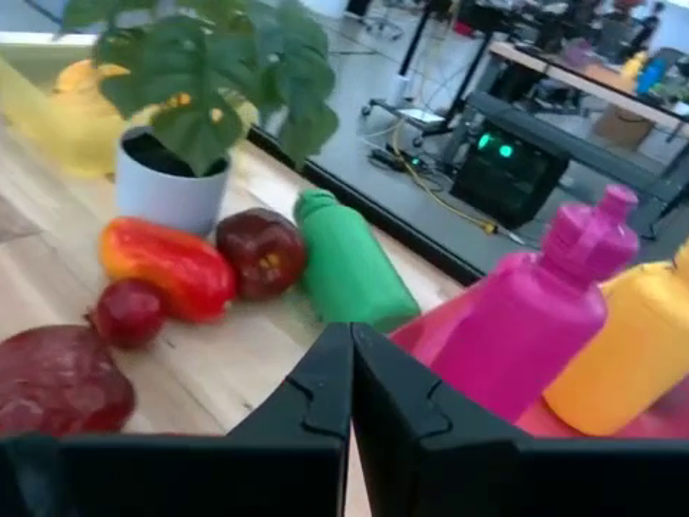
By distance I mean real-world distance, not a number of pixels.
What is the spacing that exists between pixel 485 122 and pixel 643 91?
811 mm

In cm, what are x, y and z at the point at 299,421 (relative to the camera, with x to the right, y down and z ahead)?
(-0.6, 2.2, 6.1)

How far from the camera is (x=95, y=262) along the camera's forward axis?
36.8 centimetres

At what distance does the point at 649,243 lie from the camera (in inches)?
141.44

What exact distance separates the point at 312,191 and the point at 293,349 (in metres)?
0.170

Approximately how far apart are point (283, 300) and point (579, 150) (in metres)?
2.859

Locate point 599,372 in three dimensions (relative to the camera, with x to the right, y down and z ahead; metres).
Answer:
(0.195, 0.088, 0.376)

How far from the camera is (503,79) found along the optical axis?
3125 mm

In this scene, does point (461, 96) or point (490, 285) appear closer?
point (490, 285)

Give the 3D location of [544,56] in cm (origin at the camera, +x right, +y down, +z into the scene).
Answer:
(115.6, -117.3, 281.4)

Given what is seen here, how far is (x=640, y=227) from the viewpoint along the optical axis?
324.7 cm

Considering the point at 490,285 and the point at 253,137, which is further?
the point at 253,137

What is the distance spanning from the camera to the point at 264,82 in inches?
11.44

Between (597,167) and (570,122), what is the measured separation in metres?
0.736

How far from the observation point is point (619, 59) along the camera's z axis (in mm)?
2897

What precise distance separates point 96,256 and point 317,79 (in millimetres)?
230

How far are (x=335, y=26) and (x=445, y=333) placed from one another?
636.8 cm

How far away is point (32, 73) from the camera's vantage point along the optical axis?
20.09 inches

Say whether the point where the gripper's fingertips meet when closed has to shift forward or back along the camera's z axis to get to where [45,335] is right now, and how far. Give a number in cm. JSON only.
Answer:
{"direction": "forward", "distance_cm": 11.5}

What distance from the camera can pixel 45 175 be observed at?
1.416 feet

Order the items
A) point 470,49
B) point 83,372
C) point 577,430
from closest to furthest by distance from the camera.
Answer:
point 83,372 → point 577,430 → point 470,49

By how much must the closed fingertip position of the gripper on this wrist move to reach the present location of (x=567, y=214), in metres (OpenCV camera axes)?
(0.128, -0.044, 0.173)

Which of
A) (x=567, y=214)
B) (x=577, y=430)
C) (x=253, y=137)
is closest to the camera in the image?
(x=567, y=214)

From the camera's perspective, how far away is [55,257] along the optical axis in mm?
355

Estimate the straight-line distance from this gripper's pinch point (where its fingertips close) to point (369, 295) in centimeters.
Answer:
24.6

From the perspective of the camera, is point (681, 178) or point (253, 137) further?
point (681, 178)

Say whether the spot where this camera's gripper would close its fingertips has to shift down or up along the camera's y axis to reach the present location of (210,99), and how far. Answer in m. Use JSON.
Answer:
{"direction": "up", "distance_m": 0.120}
